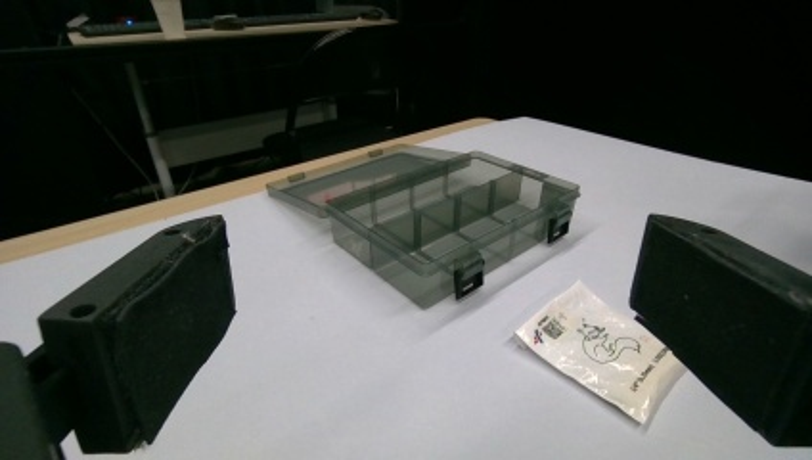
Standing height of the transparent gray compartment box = 40 millimeters
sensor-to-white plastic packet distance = 254 millimeters
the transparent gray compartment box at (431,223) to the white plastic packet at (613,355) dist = 173 millimeters
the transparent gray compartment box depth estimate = 364 millimeters
